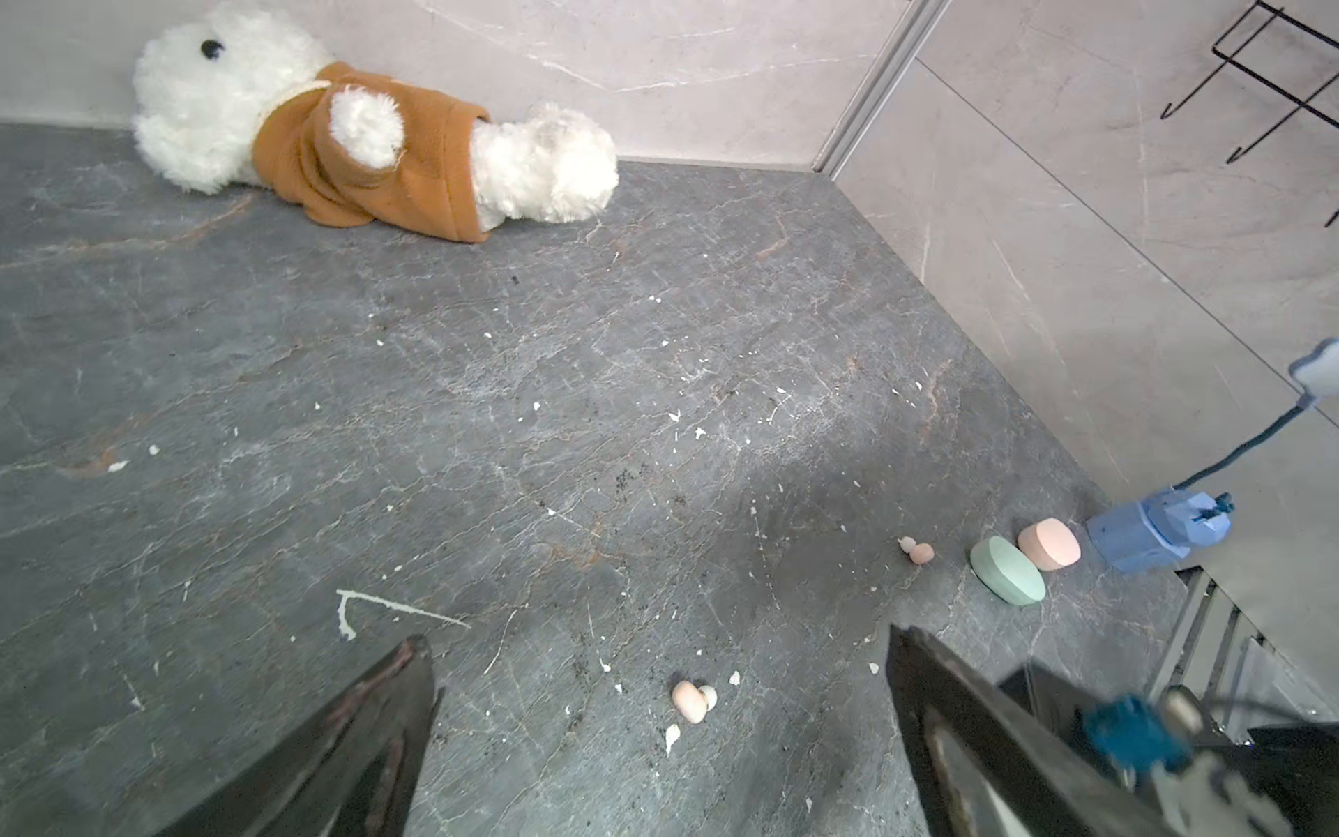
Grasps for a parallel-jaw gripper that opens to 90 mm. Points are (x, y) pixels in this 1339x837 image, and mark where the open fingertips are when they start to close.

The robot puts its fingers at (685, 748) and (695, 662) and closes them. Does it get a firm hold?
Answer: Yes

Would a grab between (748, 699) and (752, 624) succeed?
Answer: No

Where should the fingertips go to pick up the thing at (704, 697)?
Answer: [[690, 746], [690, 666]]

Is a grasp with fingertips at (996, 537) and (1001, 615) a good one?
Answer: Yes

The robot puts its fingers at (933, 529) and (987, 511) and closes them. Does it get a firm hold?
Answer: No

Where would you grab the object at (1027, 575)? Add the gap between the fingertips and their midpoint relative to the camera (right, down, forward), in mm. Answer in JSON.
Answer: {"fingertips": [[967, 534], [1008, 615]], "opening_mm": 66, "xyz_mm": [285, 149, 420]}

